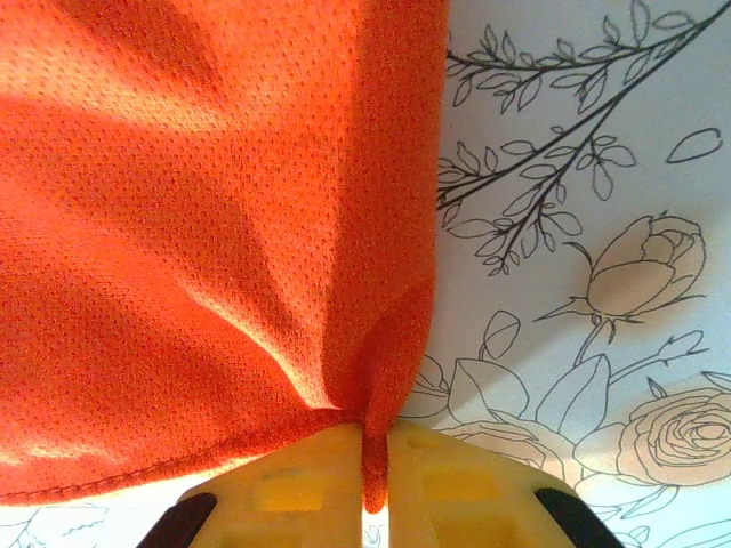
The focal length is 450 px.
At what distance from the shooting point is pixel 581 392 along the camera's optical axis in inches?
3.27

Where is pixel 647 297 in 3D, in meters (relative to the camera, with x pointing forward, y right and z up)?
(0.073, 0.046, -0.004)

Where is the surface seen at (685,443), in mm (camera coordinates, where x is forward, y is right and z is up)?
(86, 62, -33)

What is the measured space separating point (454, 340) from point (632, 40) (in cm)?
5.2

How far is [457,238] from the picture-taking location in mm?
72

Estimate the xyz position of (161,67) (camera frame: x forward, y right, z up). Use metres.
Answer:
(0.063, -0.030, 0.030)

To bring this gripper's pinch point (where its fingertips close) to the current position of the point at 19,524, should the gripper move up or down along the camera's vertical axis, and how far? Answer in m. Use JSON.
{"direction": "down", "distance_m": 0.035}

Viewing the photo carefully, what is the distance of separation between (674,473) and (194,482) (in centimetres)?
10.4

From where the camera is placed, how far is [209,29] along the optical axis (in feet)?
0.202

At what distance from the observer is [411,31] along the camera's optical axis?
0.192 ft

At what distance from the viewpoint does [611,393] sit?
8.2 centimetres

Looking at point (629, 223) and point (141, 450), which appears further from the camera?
point (141, 450)

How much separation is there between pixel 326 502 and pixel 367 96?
0.187ft

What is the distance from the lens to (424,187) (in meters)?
0.068

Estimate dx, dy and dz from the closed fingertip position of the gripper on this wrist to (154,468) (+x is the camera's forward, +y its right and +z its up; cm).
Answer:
(0.7, -5.0, -0.9)

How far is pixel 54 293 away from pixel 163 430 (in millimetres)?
35

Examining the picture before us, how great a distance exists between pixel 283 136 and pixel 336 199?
0.040 feet

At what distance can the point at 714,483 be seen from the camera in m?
0.090

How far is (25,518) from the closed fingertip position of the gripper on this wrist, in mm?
106

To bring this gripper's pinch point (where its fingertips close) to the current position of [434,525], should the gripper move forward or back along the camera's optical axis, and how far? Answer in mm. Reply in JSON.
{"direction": "back", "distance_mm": 36}

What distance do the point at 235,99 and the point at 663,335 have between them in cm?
8.0

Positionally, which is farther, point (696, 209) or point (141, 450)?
point (141, 450)

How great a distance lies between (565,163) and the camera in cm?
6.5

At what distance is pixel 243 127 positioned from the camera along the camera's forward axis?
0.067m
